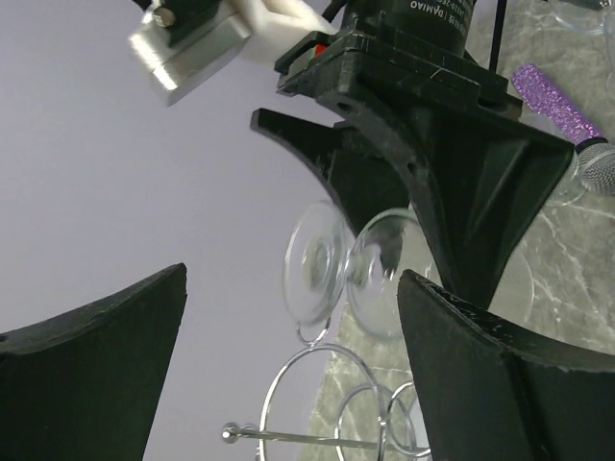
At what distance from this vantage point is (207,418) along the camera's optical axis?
559 mm

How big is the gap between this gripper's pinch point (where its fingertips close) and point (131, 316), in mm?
63

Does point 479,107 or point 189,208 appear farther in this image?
point 189,208

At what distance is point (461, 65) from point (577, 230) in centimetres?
38.4

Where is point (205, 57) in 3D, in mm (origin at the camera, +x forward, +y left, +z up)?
(133, 36, 62)

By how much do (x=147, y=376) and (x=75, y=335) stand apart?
39mm

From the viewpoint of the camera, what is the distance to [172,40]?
12.6cm

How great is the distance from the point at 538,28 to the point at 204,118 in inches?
21.03

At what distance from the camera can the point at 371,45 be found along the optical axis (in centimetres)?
10.6

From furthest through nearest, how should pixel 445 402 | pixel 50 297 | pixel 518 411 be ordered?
pixel 50 297 → pixel 445 402 → pixel 518 411

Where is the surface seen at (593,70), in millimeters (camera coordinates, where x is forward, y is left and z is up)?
(483, -373, 211)

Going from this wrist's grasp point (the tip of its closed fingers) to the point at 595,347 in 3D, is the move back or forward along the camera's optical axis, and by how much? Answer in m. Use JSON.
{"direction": "forward", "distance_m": 0.222}

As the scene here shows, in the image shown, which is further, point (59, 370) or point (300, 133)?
point (300, 133)

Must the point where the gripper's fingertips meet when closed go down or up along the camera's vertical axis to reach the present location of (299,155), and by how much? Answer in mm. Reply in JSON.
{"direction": "up", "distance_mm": 59}

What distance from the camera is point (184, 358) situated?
1.776 feet

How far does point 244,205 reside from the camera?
1.933 ft

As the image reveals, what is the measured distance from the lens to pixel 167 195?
52.8 cm

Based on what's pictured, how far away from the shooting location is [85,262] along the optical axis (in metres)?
0.476

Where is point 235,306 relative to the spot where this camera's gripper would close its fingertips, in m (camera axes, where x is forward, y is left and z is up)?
(0.433, 0.103, -0.097)

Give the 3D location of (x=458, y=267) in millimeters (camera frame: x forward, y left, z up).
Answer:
(147, -60, -14)

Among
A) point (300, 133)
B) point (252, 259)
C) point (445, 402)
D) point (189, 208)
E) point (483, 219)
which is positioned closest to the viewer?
point (445, 402)

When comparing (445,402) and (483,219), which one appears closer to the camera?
(445,402)

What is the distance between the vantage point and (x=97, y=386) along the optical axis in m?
0.087

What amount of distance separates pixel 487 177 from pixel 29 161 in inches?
19.74

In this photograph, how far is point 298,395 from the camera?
0.638 m

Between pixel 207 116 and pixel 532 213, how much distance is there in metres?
0.501

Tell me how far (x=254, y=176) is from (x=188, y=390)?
336 mm
